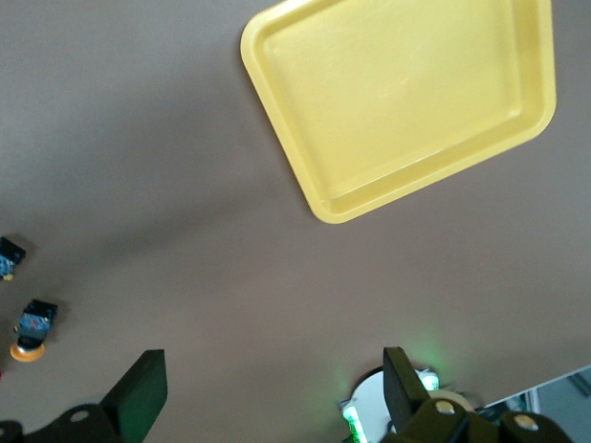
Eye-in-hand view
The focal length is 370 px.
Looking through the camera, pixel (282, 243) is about 0.524 m away.
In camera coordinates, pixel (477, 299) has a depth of 0.630 m.
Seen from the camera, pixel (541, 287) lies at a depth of 0.638 m.
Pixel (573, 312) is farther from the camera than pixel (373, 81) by 0.242 m.
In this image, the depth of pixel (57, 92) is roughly 0.398 m.
